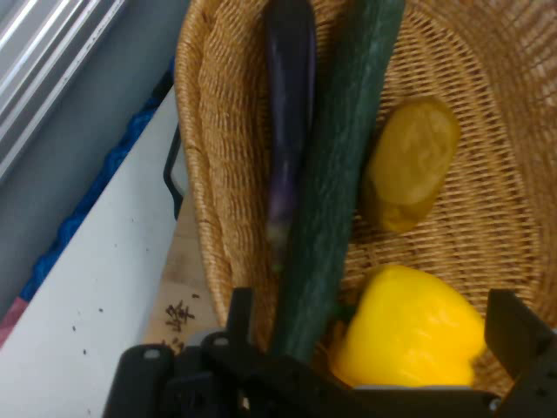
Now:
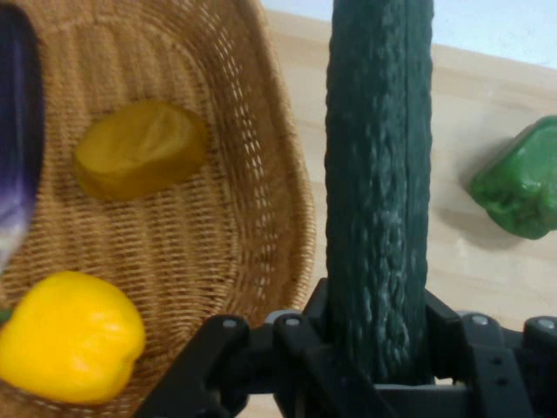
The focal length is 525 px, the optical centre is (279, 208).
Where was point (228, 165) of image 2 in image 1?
[520, 155]
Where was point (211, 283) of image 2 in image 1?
[514, 284]
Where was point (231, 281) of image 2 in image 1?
[537, 282]
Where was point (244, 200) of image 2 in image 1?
[544, 193]
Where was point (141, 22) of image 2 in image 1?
[408, 11]
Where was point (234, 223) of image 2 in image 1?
[532, 219]
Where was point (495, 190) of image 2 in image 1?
out of view
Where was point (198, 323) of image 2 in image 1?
hidden
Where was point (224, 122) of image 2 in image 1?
[513, 109]
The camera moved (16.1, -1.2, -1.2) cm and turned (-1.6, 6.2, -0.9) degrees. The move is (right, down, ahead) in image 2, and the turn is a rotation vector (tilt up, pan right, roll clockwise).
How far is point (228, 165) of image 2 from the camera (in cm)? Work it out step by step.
Match in image 1: (520, 155)
Lens distortion: small
Without the rotation = (520, 155) rotated by (1.6, -6.2, 0.9) degrees = (456, 146)
Parallax in x = 456 - 228 = 228 px
Pixels from centre = 456 - 279 = 177 px
Depth = (focal length × move right - pixels from centre × move ahead) / parallax = (525 × 16.1 - 177 × (-1.2)) / 228 = (8452.5 - (-212.4)) / 228 = 8664.9 / 228 = 38.0 cm
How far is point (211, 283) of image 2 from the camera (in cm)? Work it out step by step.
Match in image 1: (514, 284)
Lens distortion: small
Without the rotation = (514, 284) rotated by (1.6, -6.2, 0.9) degrees = (447, 269)
Parallax in x = 447 - 211 = 236 px
Pixels from centre = 447 - 279 = 168 px
Depth = (focal length × move right - pixels from centre × move ahead) / parallax = (525 × 16.1 - 168 × (-1.2)) / 236 = (8452.5 - (-201.6)) / 236 = 8654.1 / 236 = 36.7 cm
